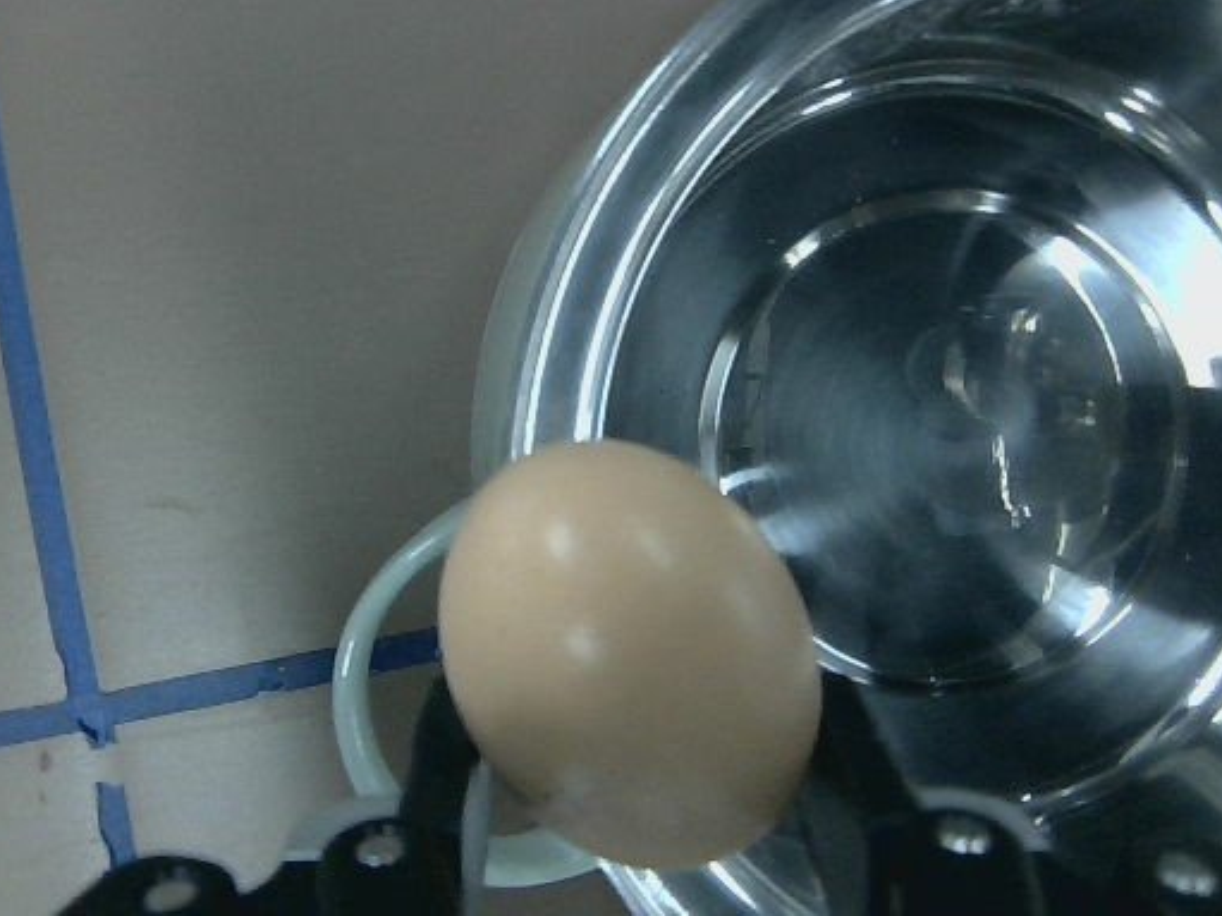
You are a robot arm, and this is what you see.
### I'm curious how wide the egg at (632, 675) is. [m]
0.045 m

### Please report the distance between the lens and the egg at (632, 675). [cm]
13.3 cm

